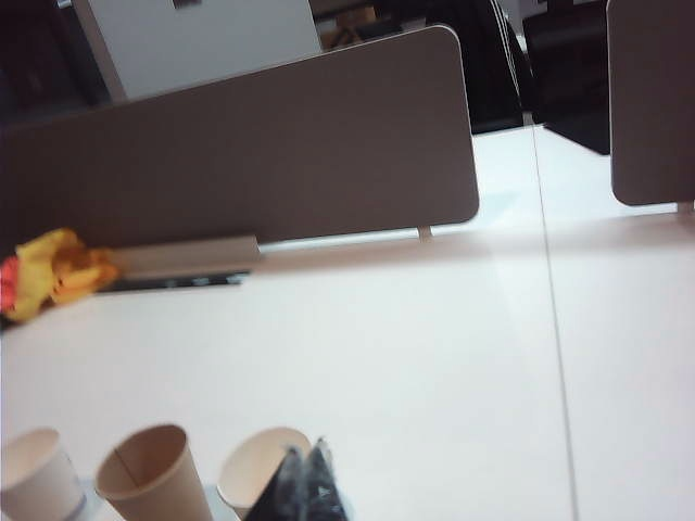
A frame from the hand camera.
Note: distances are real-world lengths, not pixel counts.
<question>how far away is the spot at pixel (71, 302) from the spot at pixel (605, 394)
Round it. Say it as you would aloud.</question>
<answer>Ninety-seven centimetres</answer>
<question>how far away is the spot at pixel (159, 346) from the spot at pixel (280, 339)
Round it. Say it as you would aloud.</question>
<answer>Twenty centimetres</answer>
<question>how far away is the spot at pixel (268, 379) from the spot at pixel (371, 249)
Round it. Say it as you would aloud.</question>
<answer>Thirty-six centimetres</answer>
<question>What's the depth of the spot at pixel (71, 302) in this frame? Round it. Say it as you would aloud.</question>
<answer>One hundred centimetres</answer>
